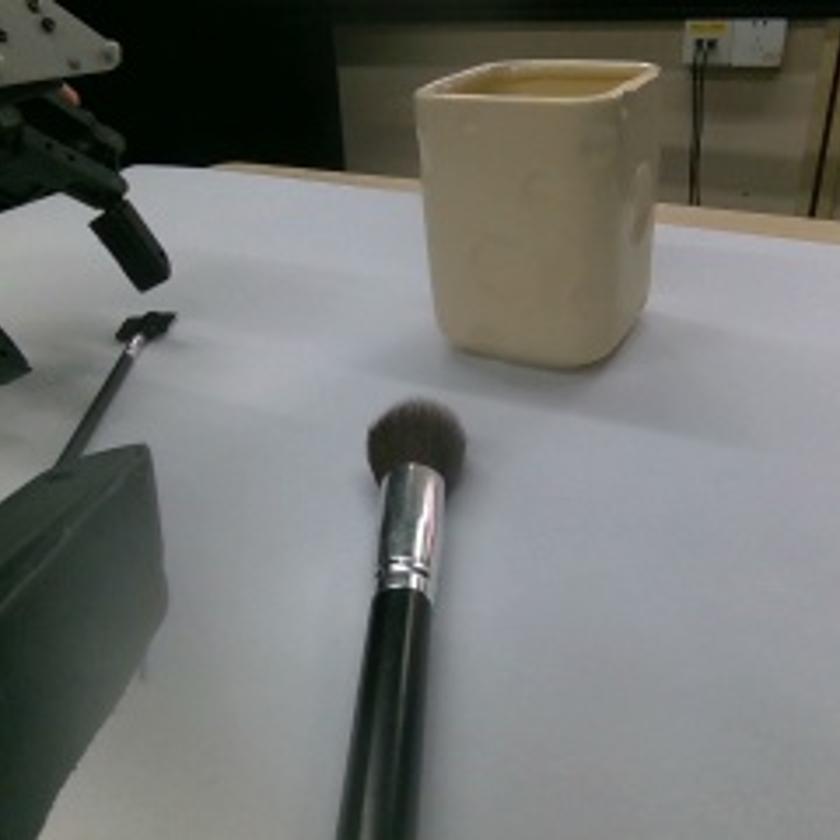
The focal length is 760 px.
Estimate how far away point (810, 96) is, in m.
1.335
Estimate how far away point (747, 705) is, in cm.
18.0
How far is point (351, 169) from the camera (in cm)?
185.7
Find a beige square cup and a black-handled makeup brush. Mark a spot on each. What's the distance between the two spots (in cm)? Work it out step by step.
Beige square cup: at (537, 131), depth ≈ 26.4 cm
Black-handled makeup brush: at (418, 442), depth ≈ 24.3 cm
Gap across the image ≈ 11.5 cm
Depth gap = 26.4 - 24.3 = 2.1 cm
Distance = √(gap across the image² + depth gap²) = √(11.5² + 2.1²) = 11.7 cm
